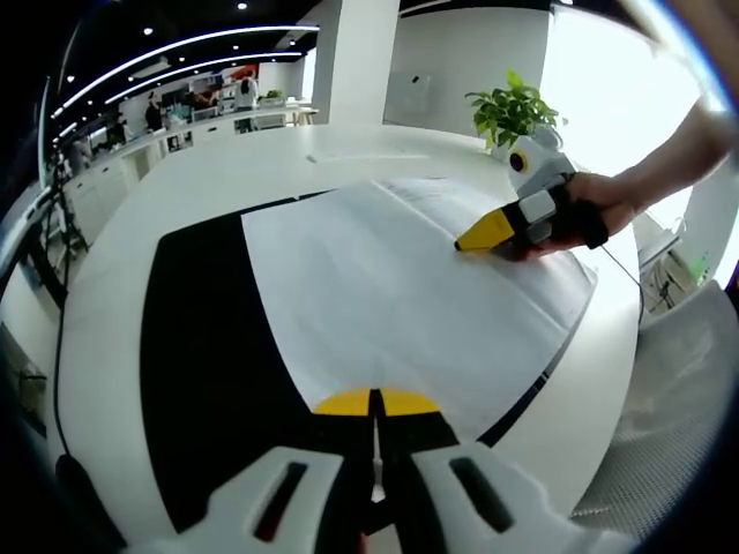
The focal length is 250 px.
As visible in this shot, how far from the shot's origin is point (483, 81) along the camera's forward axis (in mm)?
1871

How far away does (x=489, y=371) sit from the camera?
0.439ft

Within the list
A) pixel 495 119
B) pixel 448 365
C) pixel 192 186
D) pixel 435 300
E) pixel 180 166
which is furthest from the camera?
pixel 495 119

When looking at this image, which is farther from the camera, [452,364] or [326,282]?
[326,282]

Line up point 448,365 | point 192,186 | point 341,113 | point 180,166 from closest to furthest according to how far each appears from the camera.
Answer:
1. point 448,365
2. point 192,186
3. point 180,166
4. point 341,113

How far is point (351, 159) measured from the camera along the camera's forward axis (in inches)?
17.58

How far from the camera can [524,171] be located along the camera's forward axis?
0.700ft

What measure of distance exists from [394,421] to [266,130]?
3.319ft

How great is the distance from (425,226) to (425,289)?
0.292 feet

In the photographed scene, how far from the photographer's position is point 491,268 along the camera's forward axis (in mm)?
205

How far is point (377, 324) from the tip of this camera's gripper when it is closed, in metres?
0.049

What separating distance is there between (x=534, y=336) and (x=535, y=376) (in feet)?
0.113

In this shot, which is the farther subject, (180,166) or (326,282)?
(180,166)

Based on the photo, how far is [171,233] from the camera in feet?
0.706

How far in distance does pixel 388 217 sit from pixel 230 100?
4.807m

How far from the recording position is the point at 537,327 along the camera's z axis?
15.9 centimetres

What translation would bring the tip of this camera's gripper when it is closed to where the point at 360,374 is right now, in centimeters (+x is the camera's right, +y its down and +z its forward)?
(-1.1, -0.3, 1.4)

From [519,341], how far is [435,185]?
10.78 inches

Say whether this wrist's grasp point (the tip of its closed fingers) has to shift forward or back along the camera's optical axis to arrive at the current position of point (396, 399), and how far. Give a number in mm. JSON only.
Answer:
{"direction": "back", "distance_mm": 22}

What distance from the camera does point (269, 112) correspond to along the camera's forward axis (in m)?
1.825

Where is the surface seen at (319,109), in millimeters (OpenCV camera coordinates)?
(-659, -2027, 2387)

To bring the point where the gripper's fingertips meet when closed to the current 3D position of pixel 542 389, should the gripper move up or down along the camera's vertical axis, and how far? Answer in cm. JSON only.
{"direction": "down", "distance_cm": 2.0}

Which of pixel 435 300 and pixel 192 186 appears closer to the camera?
pixel 435 300

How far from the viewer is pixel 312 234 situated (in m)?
0.227

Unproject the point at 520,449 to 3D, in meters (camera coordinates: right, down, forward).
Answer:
(0.086, 0.101, 0.096)

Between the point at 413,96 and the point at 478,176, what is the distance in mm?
3117

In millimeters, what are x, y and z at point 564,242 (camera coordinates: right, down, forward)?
(199, -35, 196)
